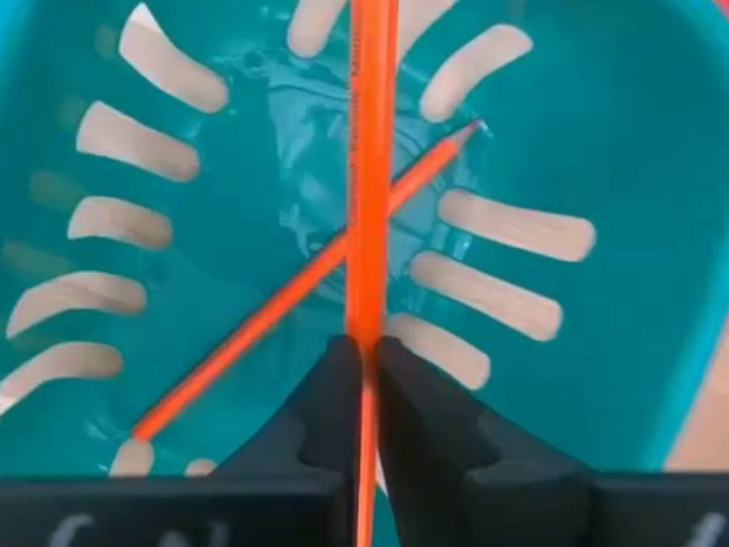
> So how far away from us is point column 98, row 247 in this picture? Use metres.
0.180 m.
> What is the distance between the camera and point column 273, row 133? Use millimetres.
200 mm.
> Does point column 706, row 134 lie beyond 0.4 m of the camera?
No.
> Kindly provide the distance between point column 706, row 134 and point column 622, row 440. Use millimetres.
84 mm.
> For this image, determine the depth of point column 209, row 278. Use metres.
0.205 m.
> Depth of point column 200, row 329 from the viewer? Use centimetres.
20.9 cm.
